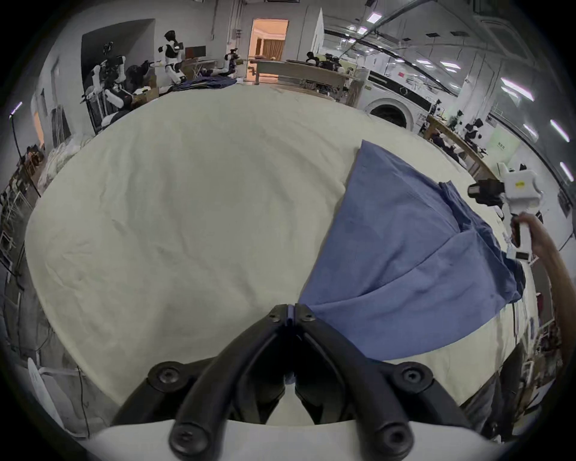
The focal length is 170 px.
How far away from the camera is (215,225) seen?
159 millimetres

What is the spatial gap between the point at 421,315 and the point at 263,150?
309mm

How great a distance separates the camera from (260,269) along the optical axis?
0.467ft

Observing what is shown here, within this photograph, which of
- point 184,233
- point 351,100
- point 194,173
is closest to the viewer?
point 184,233

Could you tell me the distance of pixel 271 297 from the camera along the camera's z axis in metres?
0.13

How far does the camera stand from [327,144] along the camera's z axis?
304 millimetres

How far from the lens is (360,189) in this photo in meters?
0.23

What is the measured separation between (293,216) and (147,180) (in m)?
0.21

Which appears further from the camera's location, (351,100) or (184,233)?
(351,100)

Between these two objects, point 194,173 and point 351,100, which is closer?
point 194,173

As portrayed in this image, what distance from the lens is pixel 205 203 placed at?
0.562 feet

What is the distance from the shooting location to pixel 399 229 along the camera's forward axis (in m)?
0.20

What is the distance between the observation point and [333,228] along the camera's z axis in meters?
0.18

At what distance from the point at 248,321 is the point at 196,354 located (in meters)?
0.05

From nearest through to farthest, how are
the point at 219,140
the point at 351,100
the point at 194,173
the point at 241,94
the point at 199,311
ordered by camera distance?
1. the point at 199,311
2. the point at 194,173
3. the point at 219,140
4. the point at 241,94
5. the point at 351,100

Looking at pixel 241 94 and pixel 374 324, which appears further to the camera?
pixel 241 94

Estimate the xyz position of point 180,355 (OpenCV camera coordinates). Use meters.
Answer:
(-0.081, 0.094, 0.089)

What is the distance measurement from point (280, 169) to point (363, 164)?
0.496 ft

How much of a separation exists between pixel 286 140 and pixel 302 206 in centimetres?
16.3

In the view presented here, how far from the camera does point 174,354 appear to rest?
3.45 inches

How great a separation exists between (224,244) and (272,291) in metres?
0.06

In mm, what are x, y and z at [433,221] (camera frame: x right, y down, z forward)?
(250, -17, 223)

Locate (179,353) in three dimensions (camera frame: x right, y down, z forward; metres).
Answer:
(-0.082, 0.093, 0.090)
